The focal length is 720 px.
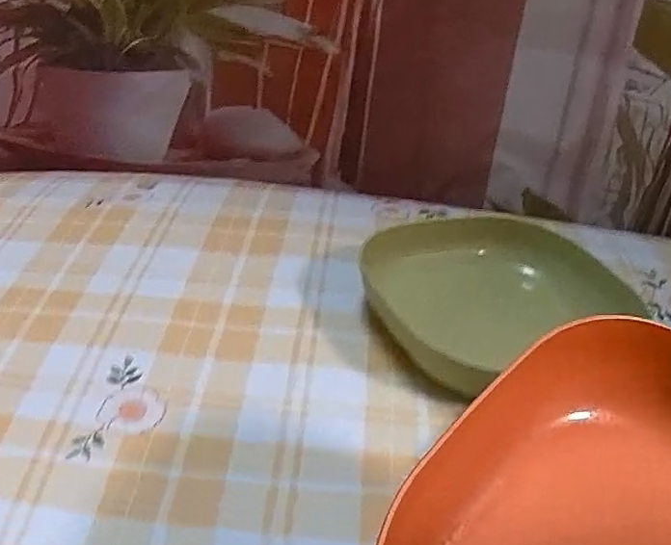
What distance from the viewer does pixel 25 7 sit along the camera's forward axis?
22.77 inches

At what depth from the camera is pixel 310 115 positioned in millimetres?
625

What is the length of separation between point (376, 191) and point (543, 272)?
24.7 cm

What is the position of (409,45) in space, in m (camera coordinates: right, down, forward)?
(0.058, -0.192, 0.581)

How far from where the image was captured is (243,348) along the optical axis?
37.3 cm

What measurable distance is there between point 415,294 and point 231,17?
0.309 metres

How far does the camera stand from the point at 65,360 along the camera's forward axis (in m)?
0.354

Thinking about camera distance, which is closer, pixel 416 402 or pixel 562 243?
pixel 416 402

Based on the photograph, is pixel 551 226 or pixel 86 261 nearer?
pixel 86 261

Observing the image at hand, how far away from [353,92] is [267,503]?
1.352 ft

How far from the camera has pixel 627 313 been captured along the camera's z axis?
0.390m

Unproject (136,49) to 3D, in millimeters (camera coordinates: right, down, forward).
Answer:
(-172, -199, 594)

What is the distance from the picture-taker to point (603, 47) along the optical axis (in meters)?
0.558

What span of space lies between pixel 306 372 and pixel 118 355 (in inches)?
3.87

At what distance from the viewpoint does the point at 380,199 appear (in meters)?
0.549

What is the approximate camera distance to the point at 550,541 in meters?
0.183

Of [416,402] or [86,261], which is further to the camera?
[86,261]

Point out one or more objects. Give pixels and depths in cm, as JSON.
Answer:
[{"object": "orange plate", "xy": [624, 498], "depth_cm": 19.5}, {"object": "table", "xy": [16, 392], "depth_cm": 33.1}]
